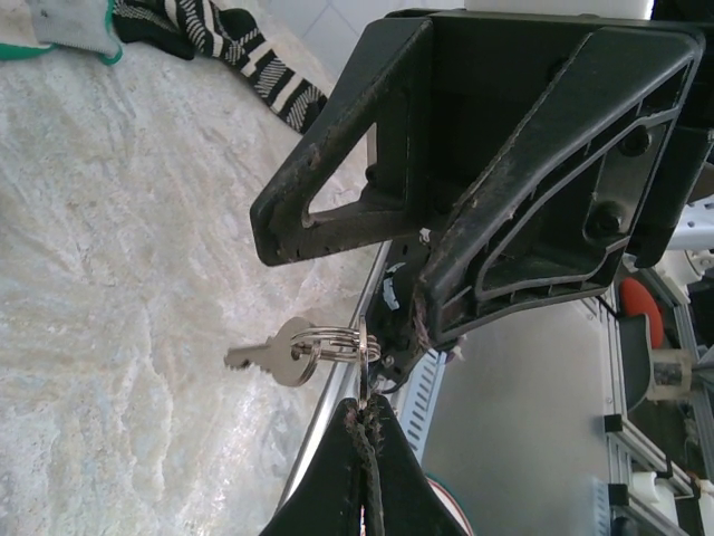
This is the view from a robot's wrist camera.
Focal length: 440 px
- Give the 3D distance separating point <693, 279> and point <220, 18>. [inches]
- 51.6 in
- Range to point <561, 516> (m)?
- 0.549 m
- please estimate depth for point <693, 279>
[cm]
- 117.5 cm
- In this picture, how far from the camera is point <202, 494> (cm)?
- 30.3 cm
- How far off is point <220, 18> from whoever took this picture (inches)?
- 18.5 in
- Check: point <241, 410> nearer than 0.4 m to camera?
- yes
